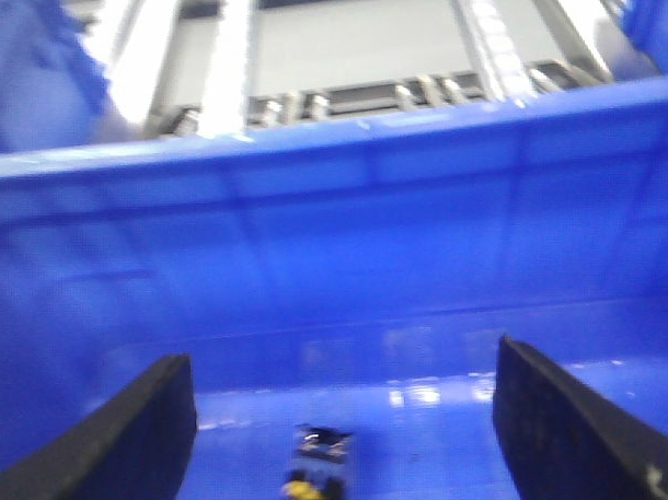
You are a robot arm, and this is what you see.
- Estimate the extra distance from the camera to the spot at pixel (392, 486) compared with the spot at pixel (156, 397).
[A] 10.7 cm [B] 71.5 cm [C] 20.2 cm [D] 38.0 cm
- [C]
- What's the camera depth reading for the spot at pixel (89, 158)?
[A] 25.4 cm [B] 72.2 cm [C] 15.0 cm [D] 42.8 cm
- [A]
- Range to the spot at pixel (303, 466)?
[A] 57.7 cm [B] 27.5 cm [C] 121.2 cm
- [B]
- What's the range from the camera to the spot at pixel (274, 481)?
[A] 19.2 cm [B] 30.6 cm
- [B]
